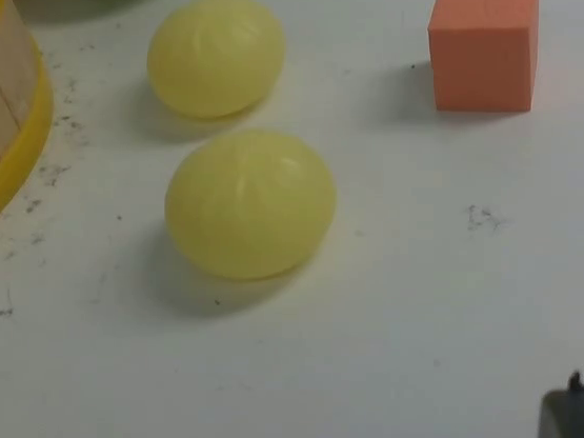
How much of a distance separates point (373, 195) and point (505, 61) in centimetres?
6.3

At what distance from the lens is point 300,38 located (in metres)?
0.399

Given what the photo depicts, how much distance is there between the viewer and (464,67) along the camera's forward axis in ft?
1.078

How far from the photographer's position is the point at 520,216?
0.986ft

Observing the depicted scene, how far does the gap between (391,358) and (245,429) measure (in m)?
0.046

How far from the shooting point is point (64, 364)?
296 millimetres

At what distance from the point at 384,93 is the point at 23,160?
0.459 ft

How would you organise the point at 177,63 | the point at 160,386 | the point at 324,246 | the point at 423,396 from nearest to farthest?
the point at 423,396 < the point at 160,386 < the point at 324,246 < the point at 177,63

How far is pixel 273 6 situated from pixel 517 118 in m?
0.136

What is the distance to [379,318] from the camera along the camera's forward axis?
283mm

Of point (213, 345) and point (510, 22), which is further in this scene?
point (510, 22)

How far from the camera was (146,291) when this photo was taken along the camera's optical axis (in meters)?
0.311

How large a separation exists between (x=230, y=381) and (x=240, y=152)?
0.070m

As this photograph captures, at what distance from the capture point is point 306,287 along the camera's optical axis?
298mm

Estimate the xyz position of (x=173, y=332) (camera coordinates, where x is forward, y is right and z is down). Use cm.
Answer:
(29.6, -3.7, 3.5)

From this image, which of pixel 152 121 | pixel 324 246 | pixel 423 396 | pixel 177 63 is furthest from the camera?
pixel 152 121

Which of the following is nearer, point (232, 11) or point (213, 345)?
point (213, 345)

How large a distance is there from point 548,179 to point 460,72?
0.050 m

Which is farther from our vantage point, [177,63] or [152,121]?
[152,121]

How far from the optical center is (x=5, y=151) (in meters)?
0.357

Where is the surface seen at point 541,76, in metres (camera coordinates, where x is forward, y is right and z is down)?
(0.348, 0.091, -0.052)

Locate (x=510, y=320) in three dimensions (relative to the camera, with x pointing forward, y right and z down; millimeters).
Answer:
(272, 63, 29)

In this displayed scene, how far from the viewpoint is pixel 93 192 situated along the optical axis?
0.354 metres
